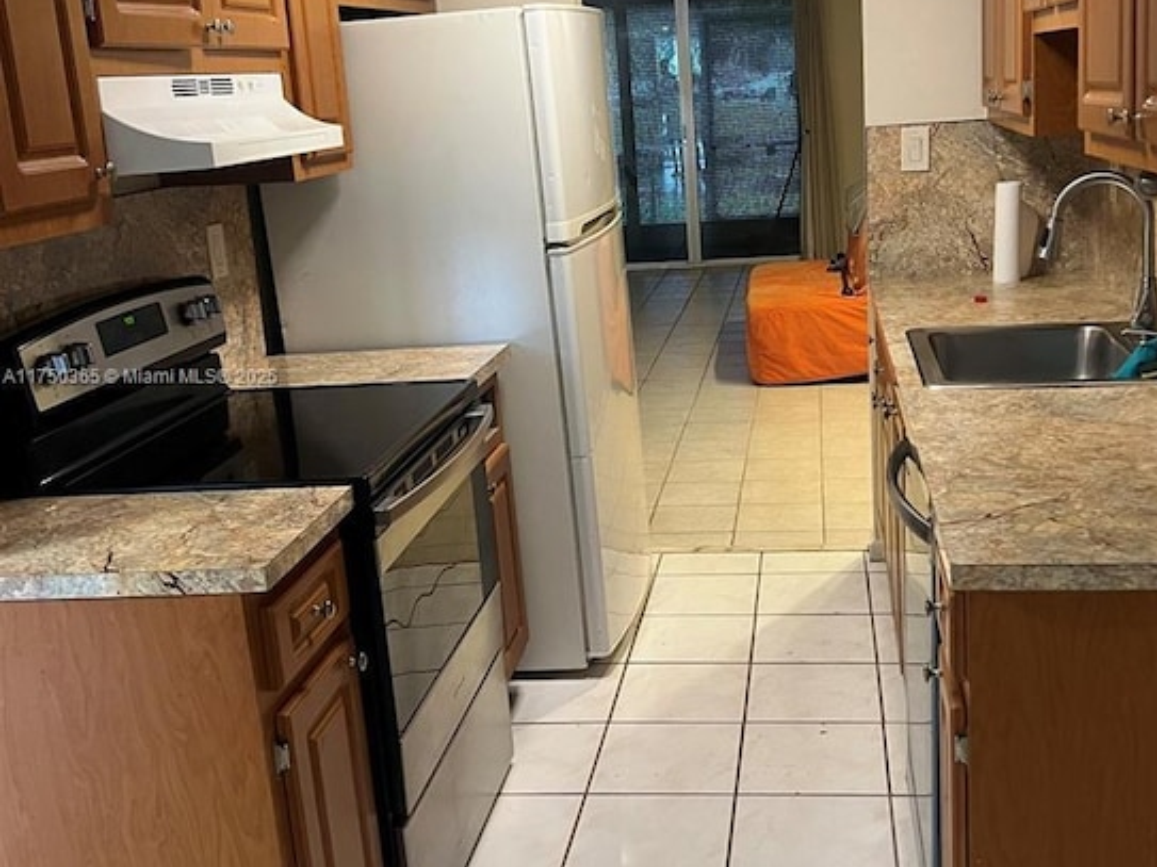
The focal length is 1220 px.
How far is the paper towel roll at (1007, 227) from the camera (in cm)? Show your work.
Opposite edges: (1006, 181), (1005, 287)
Physical size ≈ 28.6 cm
Size in the image = √((1006 - 1005)² + (287 - 181)²) = 106 px
Distance = focal length × physical size / size in the image = 1220 × 28.6 / 106 = 329.2 cm
